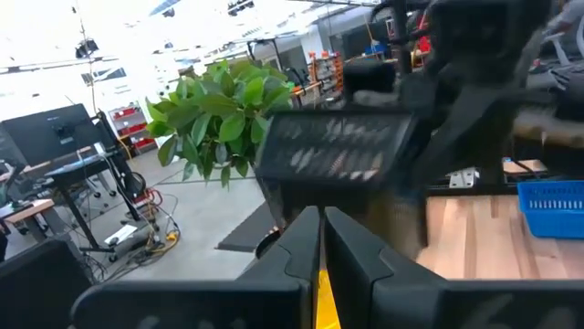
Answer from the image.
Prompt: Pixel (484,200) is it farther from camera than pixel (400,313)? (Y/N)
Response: Y

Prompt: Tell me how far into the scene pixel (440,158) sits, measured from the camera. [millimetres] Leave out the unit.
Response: 189

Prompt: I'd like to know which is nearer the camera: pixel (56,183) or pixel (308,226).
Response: pixel (308,226)

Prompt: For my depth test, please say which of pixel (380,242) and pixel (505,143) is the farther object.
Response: pixel (505,143)

